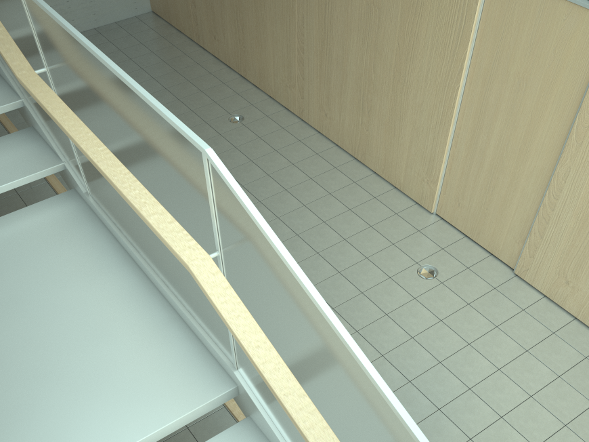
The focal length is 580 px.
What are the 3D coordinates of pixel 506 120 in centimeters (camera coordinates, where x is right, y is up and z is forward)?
(165, 73, 494)

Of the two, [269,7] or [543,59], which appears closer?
[543,59]

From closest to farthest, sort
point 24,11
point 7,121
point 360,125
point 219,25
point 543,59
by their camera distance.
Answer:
point 24,11, point 543,59, point 7,121, point 360,125, point 219,25

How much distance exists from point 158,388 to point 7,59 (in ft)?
5.23

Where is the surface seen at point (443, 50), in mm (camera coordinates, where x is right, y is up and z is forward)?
(1191, 1289, 5245)

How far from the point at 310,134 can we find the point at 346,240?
185 cm

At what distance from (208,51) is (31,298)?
250 inches

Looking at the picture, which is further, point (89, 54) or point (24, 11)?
point (24, 11)

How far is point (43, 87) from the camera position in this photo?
2.73m

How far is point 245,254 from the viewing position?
1.83 meters

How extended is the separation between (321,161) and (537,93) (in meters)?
2.52

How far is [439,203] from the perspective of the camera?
5856 mm

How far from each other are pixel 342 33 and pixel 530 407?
391cm

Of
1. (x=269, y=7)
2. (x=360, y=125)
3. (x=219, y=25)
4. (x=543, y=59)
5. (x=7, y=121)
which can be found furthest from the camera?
(x=219, y=25)

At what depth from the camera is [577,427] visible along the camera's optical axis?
3975 mm

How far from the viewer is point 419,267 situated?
5346mm

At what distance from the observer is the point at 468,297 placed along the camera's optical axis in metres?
5.04

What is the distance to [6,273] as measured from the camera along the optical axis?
2983 millimetres

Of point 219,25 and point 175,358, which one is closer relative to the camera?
point 175,358

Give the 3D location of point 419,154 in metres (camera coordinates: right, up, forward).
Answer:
(1.17, 0.58, 5.84)

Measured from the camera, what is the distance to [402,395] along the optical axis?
4213 millimetres

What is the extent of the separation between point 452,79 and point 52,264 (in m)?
3.61

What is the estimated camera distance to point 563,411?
4.08 m
